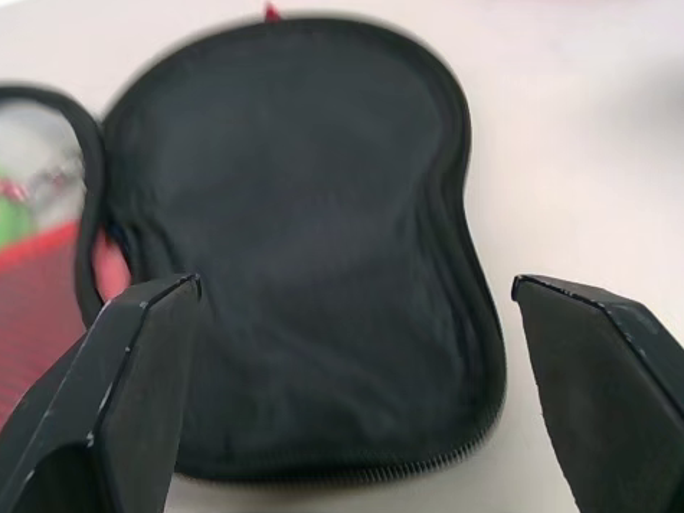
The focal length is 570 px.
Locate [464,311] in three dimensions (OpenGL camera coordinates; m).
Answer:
(0.039, -0.018, -0.186)

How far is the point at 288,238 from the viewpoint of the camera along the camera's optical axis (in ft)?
0.710

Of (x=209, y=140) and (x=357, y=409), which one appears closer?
(x=357, y=409)

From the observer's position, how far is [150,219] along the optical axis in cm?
22.4

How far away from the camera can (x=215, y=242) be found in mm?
218

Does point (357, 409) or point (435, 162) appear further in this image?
point (435, 162)

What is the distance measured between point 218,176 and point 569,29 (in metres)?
0.232

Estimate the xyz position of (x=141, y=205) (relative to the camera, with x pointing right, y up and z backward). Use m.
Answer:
(-0.082, 0.021, -0.229)

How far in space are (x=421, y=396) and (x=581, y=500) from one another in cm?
8.7

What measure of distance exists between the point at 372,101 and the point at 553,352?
19.7 cm

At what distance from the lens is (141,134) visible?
0.847ft

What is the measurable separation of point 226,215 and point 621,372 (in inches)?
6.95

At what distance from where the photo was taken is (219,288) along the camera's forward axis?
20.4 centimetres

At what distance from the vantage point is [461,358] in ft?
0.576

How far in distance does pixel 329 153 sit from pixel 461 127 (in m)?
0.058

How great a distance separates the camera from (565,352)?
8.9cm

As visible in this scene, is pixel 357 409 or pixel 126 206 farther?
pixel 126 206

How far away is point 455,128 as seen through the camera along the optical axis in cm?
24.4

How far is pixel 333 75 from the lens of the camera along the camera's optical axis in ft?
0.933

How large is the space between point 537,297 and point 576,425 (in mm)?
24

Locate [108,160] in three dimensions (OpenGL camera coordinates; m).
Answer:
(-0.103, 0.042, -0.244)
